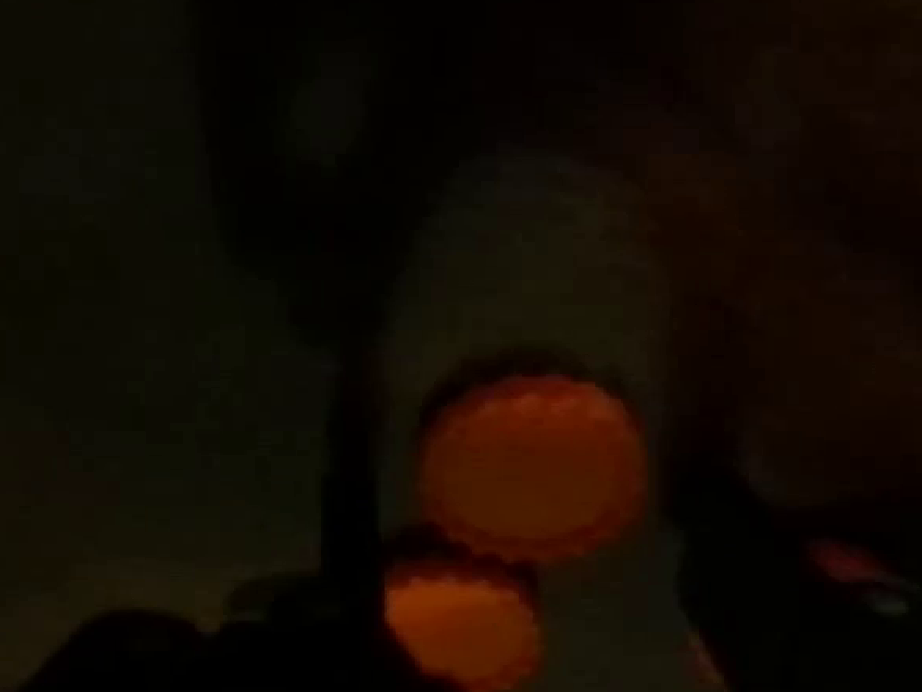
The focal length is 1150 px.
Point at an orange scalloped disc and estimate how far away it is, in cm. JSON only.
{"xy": [534, 469], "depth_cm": 15.3}
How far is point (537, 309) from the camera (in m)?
0.146
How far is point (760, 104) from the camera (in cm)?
12.6
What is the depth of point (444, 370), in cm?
15.4
